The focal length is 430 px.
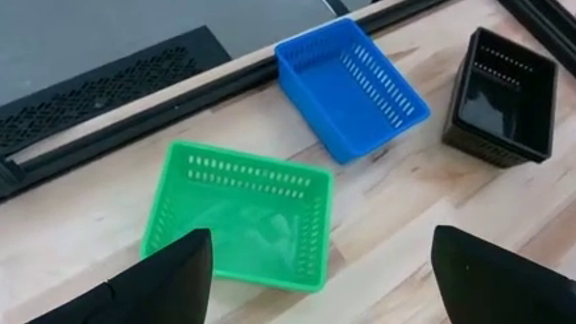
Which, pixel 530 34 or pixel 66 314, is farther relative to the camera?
pixel 530 34

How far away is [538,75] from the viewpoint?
1.858 ft

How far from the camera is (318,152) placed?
0.488 metres

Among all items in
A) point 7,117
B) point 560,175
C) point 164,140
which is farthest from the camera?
point 7,117

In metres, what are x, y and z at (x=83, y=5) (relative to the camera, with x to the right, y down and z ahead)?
(-0.756, -0.577, 1.575)

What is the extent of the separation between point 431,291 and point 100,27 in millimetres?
1518

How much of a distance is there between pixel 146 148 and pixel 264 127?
0.130m

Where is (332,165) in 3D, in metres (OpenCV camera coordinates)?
(0.050, 0.004, 0.484)

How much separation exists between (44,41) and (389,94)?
1.410 meters

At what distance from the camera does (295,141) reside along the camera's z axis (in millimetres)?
488

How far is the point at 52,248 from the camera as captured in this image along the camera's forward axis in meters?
0.382

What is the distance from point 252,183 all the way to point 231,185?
0.072 feet

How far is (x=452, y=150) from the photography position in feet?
1.741

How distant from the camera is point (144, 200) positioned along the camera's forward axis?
42.0cm

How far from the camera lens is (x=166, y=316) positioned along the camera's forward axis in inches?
2.94

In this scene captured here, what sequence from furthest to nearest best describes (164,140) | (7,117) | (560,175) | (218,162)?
1. (7,117)
2. (560,175)
3. (164,140)
4. (218,162)

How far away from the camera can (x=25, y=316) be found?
1.160ft

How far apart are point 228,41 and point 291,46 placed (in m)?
1.226

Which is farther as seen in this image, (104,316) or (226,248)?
(226,248)

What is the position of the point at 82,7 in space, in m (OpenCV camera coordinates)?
(-0.760, -0.572, 1.574)

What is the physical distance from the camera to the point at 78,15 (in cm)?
155.2

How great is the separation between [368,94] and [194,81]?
0.691ft

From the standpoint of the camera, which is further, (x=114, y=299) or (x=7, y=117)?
(x=7, y=117)
